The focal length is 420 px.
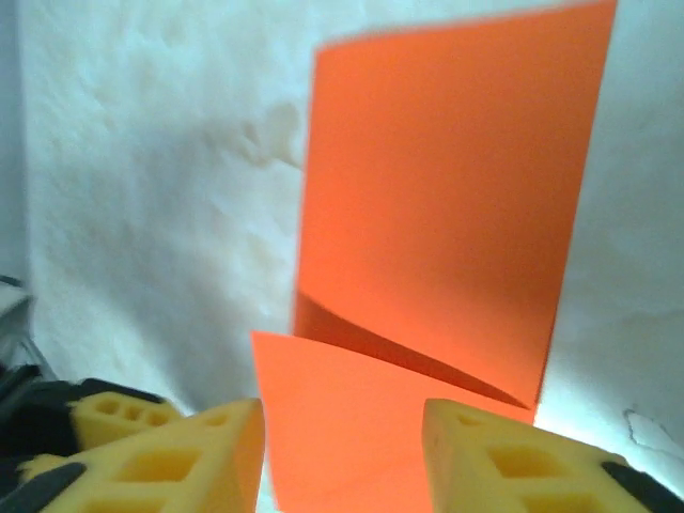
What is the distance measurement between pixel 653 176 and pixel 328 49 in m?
0.113

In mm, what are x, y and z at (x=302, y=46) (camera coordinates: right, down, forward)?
(-15, -83, 162)

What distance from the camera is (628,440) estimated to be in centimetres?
9.6

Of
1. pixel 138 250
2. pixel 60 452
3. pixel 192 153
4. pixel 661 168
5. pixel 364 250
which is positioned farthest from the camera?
pixel 138 250

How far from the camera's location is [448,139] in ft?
0.401

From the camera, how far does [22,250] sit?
0.599 meters

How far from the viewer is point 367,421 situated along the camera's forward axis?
0.152 metres

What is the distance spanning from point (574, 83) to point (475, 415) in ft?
0.260

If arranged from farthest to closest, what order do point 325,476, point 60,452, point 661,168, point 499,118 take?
point 60,452 > point 325,476 > point 499,118 > point 661,168

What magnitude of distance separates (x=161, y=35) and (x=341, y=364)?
0.218 metres

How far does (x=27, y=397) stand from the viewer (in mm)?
186

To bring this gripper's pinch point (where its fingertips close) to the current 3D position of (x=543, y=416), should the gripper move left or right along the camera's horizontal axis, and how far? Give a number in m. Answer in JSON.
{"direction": "right", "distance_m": 0.052}

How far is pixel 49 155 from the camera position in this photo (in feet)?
1.449

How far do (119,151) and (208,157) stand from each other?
0.131 meters

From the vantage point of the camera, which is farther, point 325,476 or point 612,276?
point 325,476

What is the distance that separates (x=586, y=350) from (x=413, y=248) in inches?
2.17

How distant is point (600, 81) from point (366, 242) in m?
0.080

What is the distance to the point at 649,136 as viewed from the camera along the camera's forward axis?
9.0 centimetres

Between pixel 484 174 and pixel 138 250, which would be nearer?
pixel 484 174

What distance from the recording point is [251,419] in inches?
3.22

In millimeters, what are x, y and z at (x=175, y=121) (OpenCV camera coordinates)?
(-95, -80, 239)

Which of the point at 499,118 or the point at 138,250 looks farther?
the point at 138,250

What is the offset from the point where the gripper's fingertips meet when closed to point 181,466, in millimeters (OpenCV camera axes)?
(-28, 0, -21)

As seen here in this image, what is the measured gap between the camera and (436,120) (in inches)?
4.90

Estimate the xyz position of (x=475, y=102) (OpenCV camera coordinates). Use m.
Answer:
(0.037, -0.044, 0.116)

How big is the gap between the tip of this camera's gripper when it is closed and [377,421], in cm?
6.0

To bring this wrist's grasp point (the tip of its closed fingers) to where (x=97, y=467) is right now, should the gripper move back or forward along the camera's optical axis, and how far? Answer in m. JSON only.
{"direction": "back", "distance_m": 0.030}
